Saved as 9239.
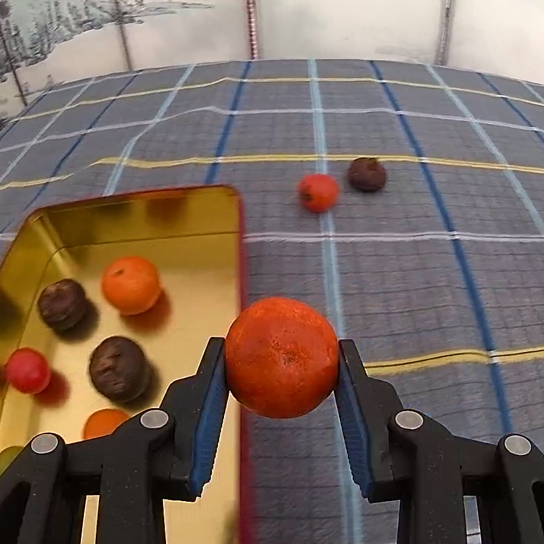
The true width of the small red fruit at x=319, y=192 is 3 centimeters.
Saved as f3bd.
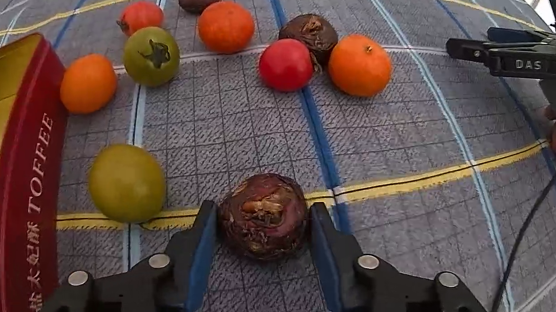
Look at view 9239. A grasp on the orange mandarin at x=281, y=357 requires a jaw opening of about 3 centimeters.
